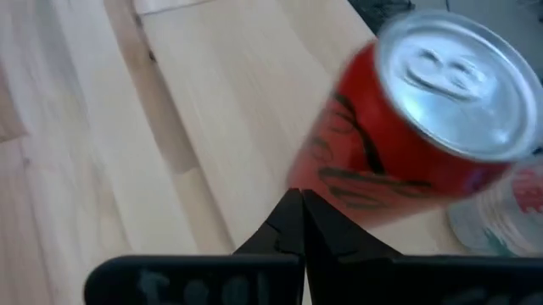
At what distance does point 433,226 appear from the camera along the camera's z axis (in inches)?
7.43

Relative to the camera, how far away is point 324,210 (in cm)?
8.4

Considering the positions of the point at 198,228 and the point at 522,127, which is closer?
the point at 522,127

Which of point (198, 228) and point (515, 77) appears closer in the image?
point (515, 77)

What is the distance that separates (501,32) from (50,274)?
7.767 ft

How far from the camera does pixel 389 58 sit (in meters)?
0.092

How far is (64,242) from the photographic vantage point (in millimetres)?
199

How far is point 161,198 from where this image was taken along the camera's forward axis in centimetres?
22.0

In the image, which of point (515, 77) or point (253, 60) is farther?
point (253, 60)

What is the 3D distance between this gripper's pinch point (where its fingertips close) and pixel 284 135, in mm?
99

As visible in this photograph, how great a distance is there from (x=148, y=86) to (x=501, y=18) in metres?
2.360

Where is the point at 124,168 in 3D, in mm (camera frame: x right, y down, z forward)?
(-125, 12, 227)

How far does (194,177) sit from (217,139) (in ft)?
0.178

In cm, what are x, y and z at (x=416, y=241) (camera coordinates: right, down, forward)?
(9.4, 5.9, 18.2)

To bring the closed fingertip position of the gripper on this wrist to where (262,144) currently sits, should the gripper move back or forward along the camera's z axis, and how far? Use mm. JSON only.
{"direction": "forward", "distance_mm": 88}

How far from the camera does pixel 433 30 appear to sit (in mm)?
99

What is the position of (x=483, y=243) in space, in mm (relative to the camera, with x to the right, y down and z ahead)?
(132, 57, 172)

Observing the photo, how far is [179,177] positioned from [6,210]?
125 mm

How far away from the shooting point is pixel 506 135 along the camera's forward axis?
0.090 metres

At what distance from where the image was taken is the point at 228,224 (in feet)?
0.566

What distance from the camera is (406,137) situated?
88 millimetres

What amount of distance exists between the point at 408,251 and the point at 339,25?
20.4cm

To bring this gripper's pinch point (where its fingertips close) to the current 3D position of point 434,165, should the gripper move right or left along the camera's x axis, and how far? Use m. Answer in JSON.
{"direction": "right", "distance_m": 0.041}

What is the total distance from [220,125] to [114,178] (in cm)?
10.2

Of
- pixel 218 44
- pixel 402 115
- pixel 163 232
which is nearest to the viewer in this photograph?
pixel 402 115

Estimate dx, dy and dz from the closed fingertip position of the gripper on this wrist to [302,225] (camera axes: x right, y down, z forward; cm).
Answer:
(-0.3, 0.1, -3.3)

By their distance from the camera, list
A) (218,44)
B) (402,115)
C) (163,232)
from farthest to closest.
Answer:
(218,44)
(163,232)
(402,115)
